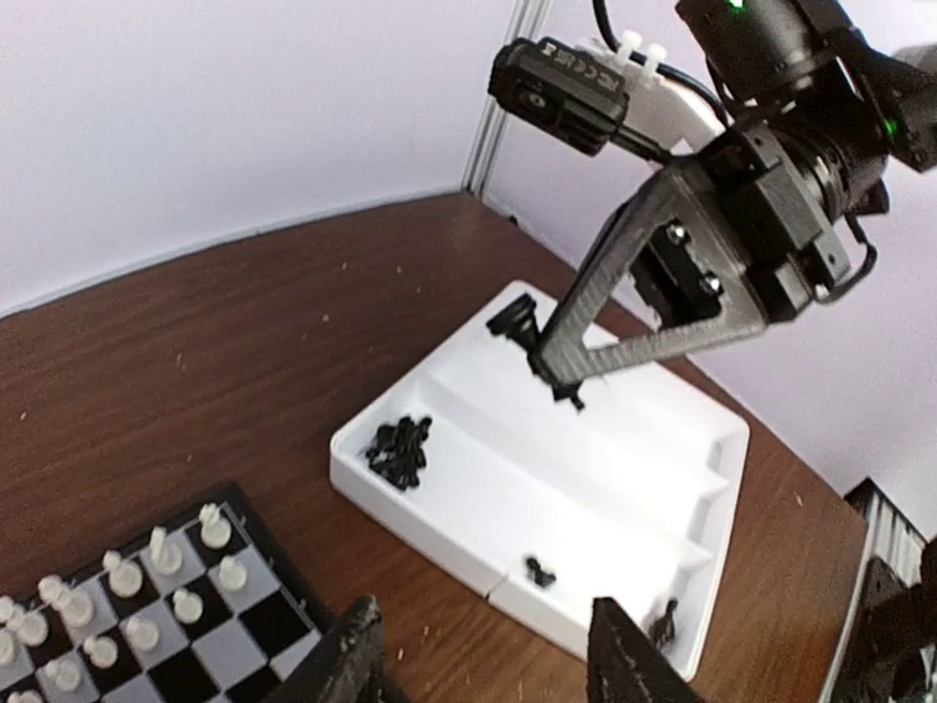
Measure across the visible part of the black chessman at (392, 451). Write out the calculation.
Real span ≈ 4.0 cm
Endpoints: (368, 449), (425, 455)
Span in pixels = sqrt((425 - 368)^2 + (455 - 449)^2) = 57 px
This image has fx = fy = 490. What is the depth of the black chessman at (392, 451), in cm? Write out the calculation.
Distance from the camera = focal length * real span / span in pixels = 490 * 4.0 / 57 = 34.4 cm
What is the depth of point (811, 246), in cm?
13.0
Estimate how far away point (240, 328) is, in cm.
39.2
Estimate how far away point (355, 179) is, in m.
0.59
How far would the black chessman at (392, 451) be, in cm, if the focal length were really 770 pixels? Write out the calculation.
Distance from the camera = focal length * real span / span in pixels = 770 * 4.0 / 57 = 54.0 cm
